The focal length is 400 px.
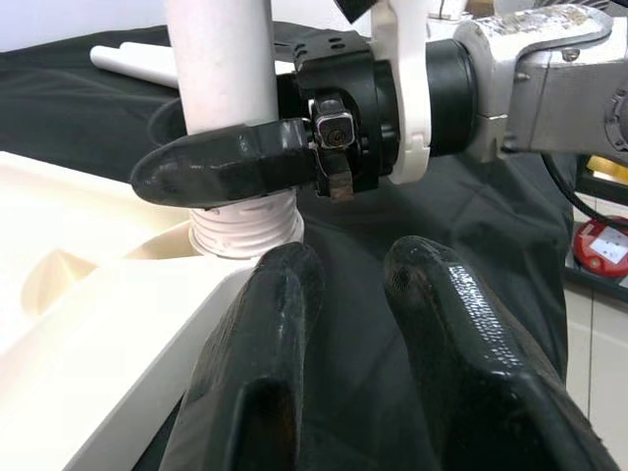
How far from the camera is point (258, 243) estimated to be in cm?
17.0

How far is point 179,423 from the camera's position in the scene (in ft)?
0.20

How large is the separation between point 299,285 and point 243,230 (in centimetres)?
9.3

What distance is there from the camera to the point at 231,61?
0.458 feet

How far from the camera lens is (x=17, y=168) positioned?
0.779ft

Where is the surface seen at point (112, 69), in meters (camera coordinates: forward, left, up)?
(0.457, 0.236, 0.190)

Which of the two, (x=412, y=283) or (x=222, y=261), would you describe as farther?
(x=222, y=261)

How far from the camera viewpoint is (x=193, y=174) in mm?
137

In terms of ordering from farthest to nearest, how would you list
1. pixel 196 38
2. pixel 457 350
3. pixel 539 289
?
pixel 539 289 → pixel 196 38 → pixel 457 350

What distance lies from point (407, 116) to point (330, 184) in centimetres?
3.7

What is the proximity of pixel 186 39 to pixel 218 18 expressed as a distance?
0.01 m

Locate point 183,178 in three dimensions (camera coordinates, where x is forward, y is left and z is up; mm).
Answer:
(139, 47, 20)

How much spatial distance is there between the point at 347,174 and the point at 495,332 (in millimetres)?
94

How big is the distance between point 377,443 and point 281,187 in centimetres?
10.6

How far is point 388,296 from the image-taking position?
10.1cm

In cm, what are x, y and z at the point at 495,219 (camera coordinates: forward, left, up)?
(27.3, -12.2, 1.0)

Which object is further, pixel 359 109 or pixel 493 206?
pixel 493 206

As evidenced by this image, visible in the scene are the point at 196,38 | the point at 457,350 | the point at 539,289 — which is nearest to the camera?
the point at 457,350

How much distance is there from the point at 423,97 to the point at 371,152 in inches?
1.03

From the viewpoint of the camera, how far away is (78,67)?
1.560ft

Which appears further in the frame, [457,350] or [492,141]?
[492,141]

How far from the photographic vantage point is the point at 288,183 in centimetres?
14.6

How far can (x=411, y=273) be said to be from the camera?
81 mm
